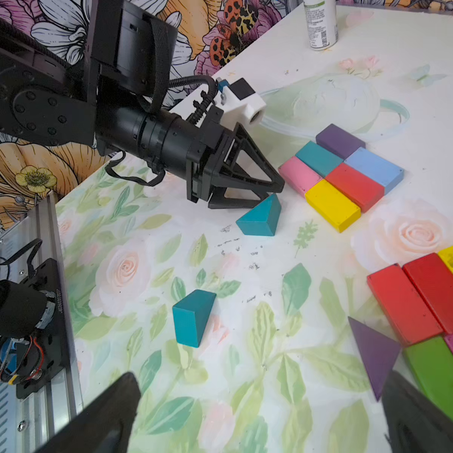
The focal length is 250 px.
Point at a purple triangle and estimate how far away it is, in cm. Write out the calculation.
Pixel: (380, 351)
Edges: (362, 359), (400, 346)
Size in the image = sqrt((400 - 362)**2 + (359 - 346)**2) = 40 px
Actual size ~ 2.9 cm
Distance = focal length * actual size / size in the image = 250 * 2.9 / 40 = 18.1 cm
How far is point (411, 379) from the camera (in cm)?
19.5
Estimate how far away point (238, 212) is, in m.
0.341
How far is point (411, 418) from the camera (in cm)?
7.5
